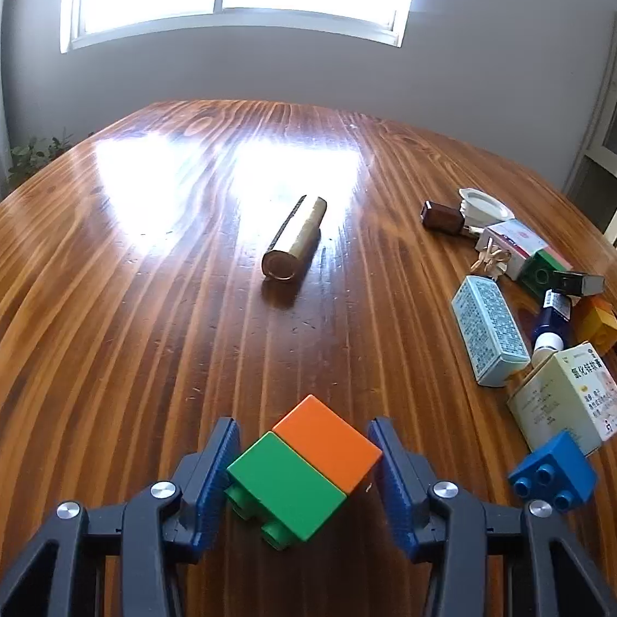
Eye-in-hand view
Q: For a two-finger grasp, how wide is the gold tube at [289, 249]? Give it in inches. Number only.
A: 0.9
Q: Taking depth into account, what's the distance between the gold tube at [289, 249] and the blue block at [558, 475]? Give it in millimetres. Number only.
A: 175
